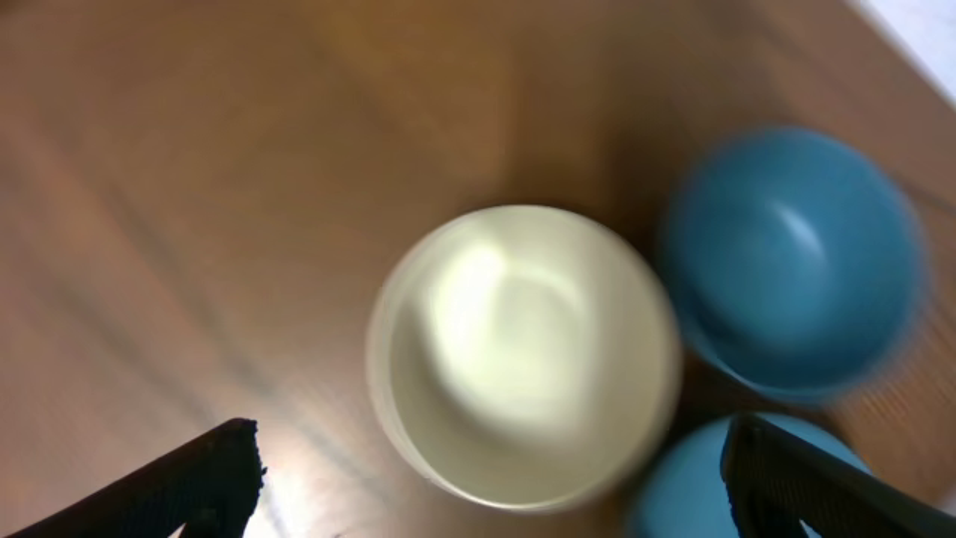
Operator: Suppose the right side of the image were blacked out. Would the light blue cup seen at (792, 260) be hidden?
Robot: yes
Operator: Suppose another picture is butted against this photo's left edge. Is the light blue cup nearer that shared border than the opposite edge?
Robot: no
